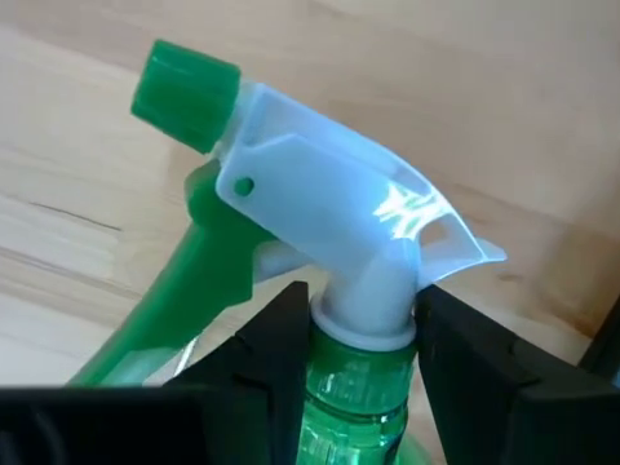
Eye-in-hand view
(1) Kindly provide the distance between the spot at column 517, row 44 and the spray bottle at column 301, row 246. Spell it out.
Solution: one hundred twenty-six millimetres
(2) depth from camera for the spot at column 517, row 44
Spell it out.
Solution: one hundred fifty-four millimetres
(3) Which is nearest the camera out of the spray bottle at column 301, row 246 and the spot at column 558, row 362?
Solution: the spot at column 558, row 362
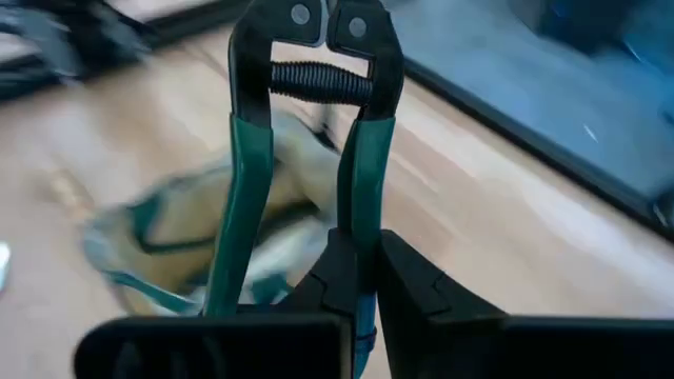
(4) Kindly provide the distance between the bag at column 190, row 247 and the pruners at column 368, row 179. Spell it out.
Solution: two hundred eighty-nine millimetres
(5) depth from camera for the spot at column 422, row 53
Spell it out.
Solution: two thousand one hundred eighty-eight millimetres
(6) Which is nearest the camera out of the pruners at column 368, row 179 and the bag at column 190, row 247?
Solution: the pruners
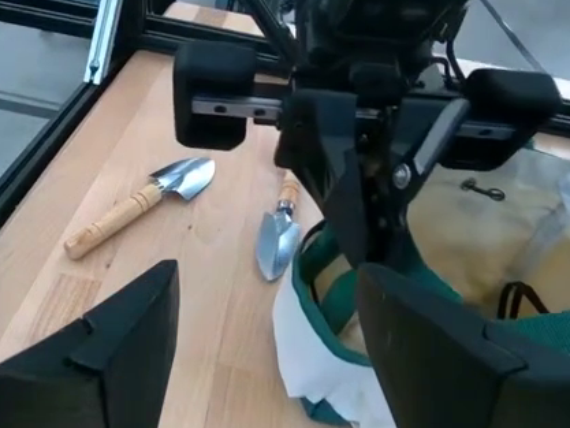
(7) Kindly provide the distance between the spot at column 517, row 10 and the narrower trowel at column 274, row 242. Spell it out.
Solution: four thousand two hundred thirty-one millimetres
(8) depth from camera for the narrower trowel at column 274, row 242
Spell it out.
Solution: three hundred sixty-nine millimetres
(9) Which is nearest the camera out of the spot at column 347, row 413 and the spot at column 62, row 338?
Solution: the spot at column 62, row 338
